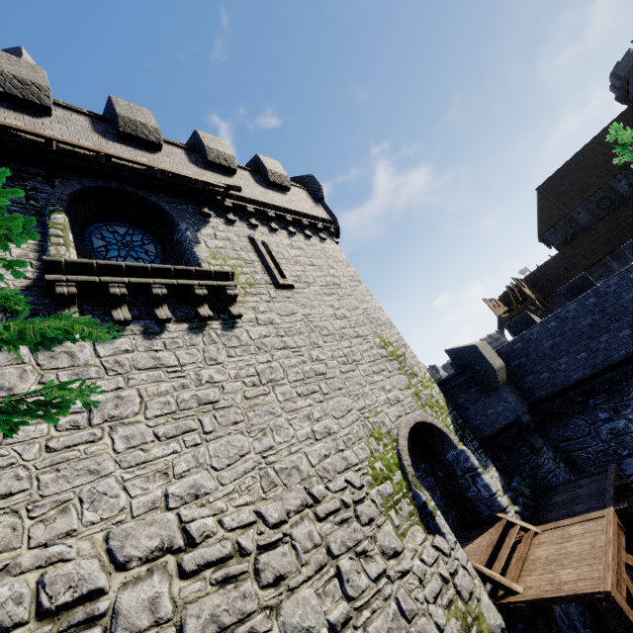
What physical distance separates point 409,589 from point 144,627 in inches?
189

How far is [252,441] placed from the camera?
6.74 m

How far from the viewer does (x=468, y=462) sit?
1041cm

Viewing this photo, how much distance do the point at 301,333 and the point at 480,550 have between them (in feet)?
25.5

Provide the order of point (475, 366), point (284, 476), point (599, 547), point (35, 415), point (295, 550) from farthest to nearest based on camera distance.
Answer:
point (475, 366) → point (599, 547) → point (284, 476) → point (295, 550) → point (35, 415)

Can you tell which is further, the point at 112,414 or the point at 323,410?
the point at 323,410

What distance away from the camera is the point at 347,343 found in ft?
36.1

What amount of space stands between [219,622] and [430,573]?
4726 mm

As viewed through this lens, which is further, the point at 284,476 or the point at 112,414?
the point at 284,476

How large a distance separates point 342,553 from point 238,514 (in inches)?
85.5

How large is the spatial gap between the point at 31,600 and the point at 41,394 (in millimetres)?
3263

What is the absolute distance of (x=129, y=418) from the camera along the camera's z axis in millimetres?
5676

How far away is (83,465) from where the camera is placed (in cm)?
491

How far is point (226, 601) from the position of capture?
4.39m

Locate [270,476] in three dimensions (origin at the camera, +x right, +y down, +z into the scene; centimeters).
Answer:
(-94, 327, 648)

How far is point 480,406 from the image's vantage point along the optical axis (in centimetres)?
1254

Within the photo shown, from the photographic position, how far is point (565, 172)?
3622 cm

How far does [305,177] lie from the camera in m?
17.6

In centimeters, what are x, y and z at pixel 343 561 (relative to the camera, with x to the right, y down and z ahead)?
(50, 450, 582)

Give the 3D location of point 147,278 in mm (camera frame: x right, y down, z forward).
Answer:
(-3911, -883, 7340)

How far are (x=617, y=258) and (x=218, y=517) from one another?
39.6 meters

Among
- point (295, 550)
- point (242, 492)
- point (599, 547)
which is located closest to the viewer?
point (295, 550)
